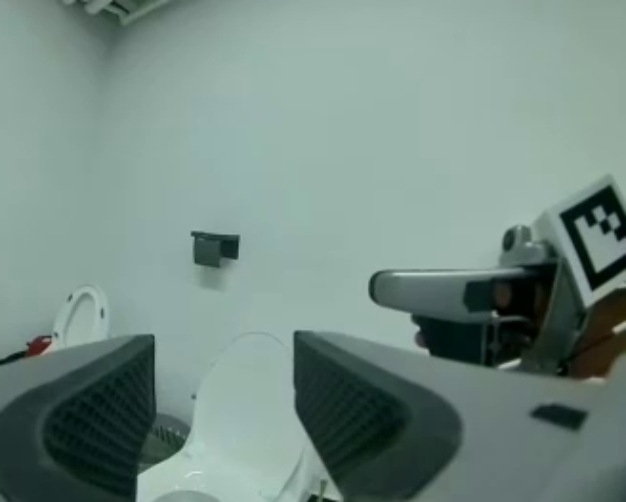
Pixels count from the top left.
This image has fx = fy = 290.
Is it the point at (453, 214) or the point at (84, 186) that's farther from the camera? The point at (84, 186).
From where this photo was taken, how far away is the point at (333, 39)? 1.01 m.
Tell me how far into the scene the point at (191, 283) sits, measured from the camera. 1.21 m.
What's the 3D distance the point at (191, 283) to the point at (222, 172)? 0.52 m.
